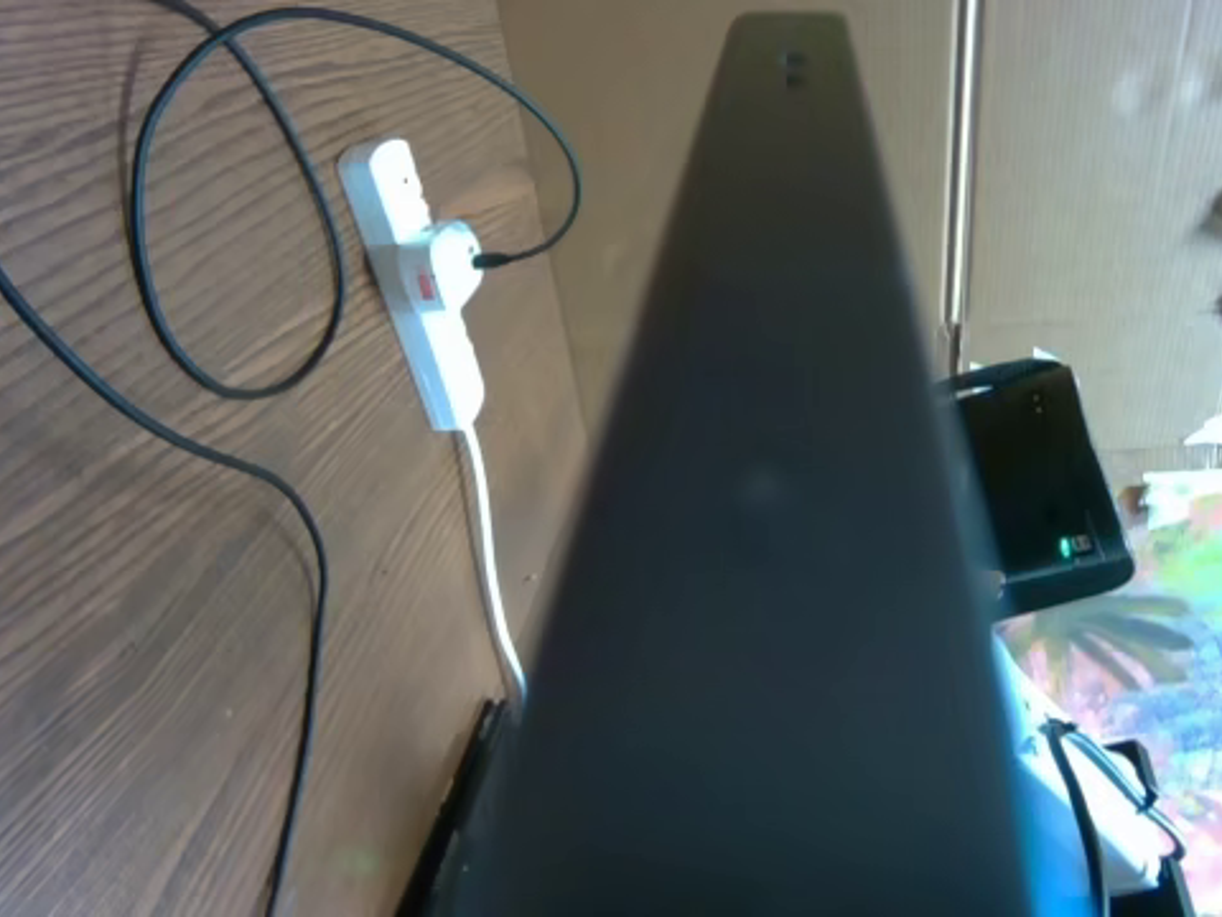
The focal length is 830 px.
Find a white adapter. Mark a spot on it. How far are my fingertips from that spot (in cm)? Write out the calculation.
Where the fingertips would meet: at (699, 754), depth ~ 9.5 cm
White adapter: at (418, 250), depth ~ 53.3 cm
Forward = object depth - fingertip depth = 53.3 - 9.5 = 43.8 cm
Right of the fingertips ~ -18.6 cm
Down from the fingertips ~ -17.0 cm
Distance = sqrt(forward**2 + right**2 + down**2) = sqrt(43.8**2 + (-18.6)**2 + (-17.0)**2) = 50.5 cm
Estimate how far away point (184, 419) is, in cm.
38.0
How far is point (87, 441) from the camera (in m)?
0.328
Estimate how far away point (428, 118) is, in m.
0.631
